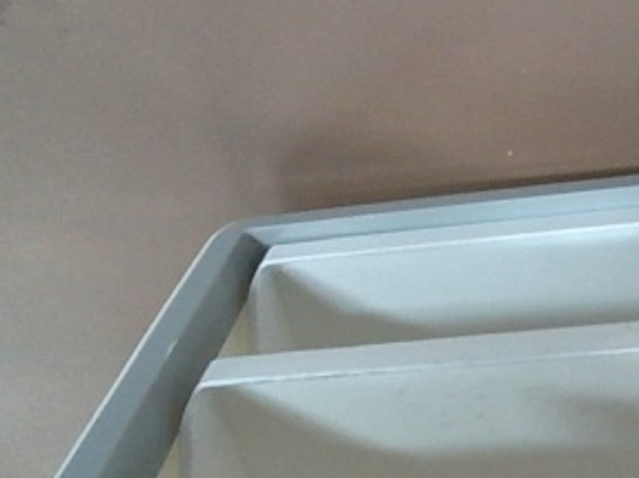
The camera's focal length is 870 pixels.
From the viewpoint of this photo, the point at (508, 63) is 28.0 centimetres away.
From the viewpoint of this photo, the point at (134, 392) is 23.8 centimetres away.
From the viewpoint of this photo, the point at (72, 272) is 37.0 centimetres away.
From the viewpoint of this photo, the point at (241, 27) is 29.9 centimetres away.
